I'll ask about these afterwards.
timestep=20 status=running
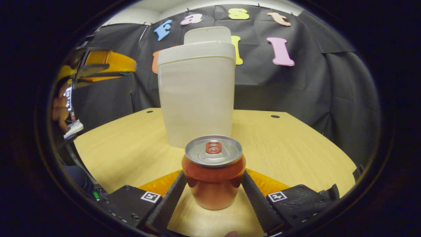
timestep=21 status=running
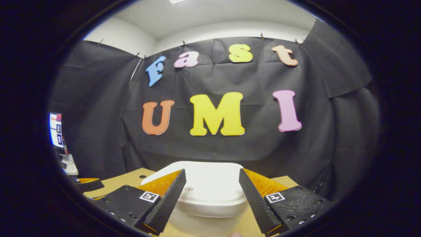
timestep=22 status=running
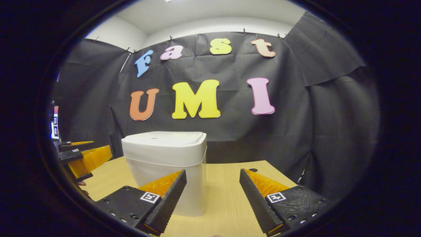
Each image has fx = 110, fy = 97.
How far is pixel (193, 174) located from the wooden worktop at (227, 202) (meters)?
0.263m.
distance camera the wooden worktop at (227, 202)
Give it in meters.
0.292m.
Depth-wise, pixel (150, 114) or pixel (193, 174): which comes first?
Pixel (193, 174).
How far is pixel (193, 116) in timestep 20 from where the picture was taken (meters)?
0.253m.
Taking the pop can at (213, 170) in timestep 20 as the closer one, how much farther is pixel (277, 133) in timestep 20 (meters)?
0.267m.
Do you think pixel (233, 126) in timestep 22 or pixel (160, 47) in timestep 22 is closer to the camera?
Pixel (233, 126) in timestep 22.
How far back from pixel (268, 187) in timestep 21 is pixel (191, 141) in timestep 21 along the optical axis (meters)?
0.648m.
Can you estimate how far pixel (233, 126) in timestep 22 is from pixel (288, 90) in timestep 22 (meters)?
0.529m.
